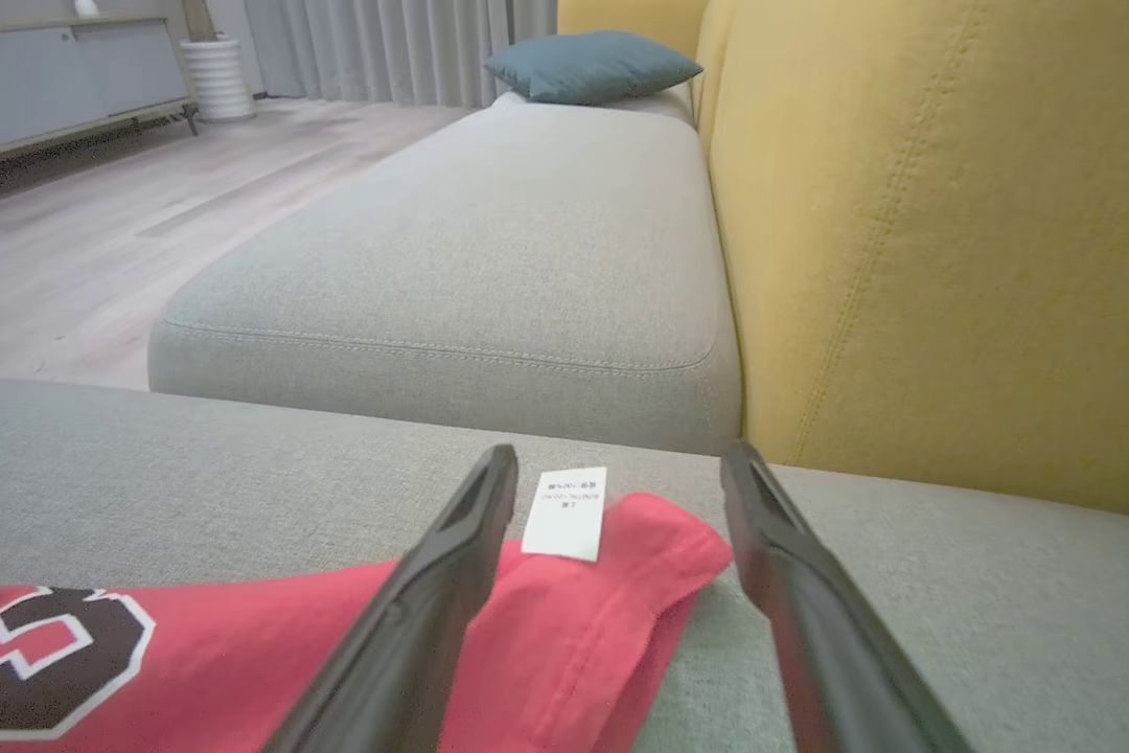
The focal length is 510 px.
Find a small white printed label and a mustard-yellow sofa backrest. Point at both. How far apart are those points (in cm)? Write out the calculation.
Small white printed label: at (567, 511), depth ≈ 17.5 cm
Mustard-yellow sofa backrest: at (987, 208), depth ≈ 26.4 cm
Difference across the image ≈ 25.6 cm
Depth difference = 26.4 - 17.5 = 8.9 cm
Total distance = sqrt(difference across the image^2 + depth difference^2) = sqrt(25.6^2 + 8.9^2) = 27.1 cm
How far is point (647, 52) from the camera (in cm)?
134.6
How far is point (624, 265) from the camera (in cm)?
52.0
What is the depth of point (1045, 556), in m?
0.250
